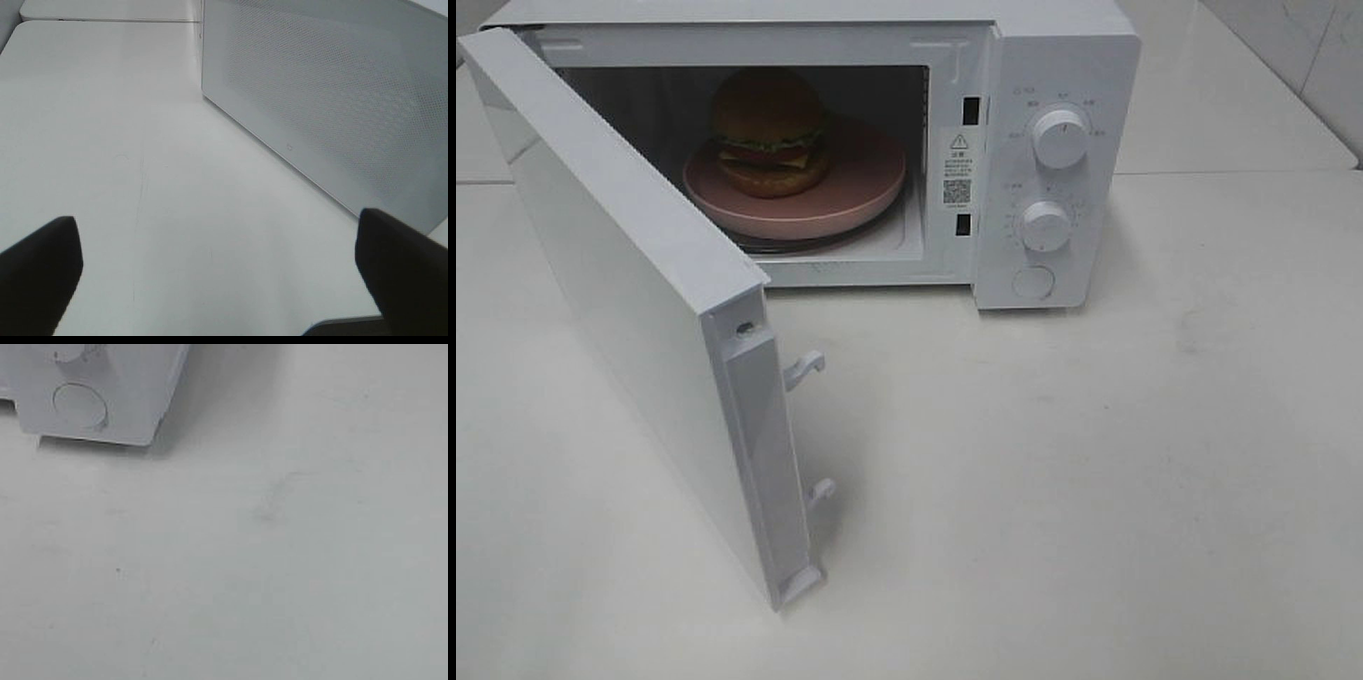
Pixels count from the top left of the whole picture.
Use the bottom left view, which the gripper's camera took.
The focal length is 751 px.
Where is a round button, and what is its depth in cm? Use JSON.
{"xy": [79, 403], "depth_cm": 50.2}
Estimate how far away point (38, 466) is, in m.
0.530
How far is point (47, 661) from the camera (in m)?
0.424
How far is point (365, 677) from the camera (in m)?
0.422
